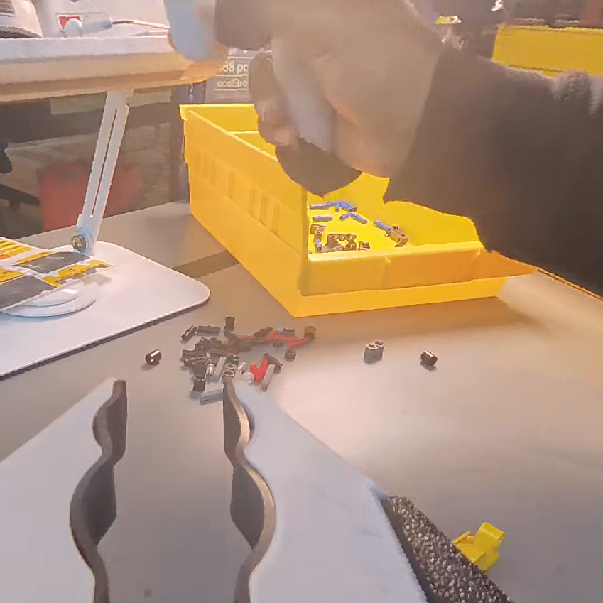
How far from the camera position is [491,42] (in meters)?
1.128

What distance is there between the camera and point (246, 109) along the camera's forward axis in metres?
0.644

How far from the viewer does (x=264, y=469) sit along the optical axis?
0.325 feet

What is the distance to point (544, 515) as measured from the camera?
0.285 m

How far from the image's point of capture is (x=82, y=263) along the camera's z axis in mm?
462

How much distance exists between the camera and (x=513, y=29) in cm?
111.4
